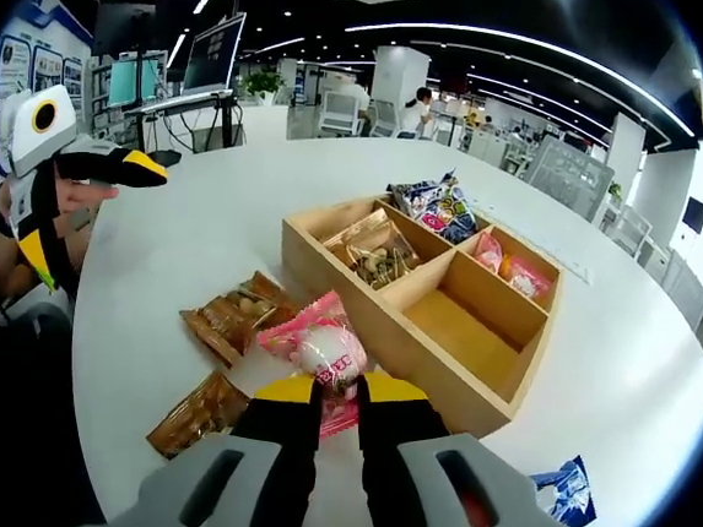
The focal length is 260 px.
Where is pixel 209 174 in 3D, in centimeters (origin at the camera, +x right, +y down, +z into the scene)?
(-24.7, -15.5, 38.3)

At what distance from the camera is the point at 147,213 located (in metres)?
0.262

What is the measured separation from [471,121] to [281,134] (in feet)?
14.204

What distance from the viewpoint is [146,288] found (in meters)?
0.171

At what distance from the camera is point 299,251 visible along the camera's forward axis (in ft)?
0.629

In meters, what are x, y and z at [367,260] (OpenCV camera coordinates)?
(0.012, -0.002, 0.195)

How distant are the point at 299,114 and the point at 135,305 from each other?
543.3cm

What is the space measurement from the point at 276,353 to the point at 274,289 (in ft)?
0.227

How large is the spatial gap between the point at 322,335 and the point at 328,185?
1.037ft

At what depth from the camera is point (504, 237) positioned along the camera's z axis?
251 mm

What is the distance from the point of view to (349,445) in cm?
11.5

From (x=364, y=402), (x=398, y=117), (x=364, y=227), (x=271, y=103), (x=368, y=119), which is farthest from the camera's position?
(x=368, y=119)

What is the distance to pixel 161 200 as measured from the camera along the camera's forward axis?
0.966ft

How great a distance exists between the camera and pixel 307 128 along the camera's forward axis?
425.5cm

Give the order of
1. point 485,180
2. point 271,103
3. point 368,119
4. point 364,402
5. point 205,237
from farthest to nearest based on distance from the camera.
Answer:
point 368,119
point 271,103
point 485,180
point 205,237
point 364,402

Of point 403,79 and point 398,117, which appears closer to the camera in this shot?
point 398,117

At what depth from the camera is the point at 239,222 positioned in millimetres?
273

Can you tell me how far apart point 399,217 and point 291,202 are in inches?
6.19

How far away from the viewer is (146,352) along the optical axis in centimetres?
12.8

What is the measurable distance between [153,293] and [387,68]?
5945 mm

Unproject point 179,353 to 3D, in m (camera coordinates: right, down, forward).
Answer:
(-0.113, 0.061, 0.136)

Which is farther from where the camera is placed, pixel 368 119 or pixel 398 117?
pixel 368 119

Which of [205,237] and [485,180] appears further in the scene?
[485,180]
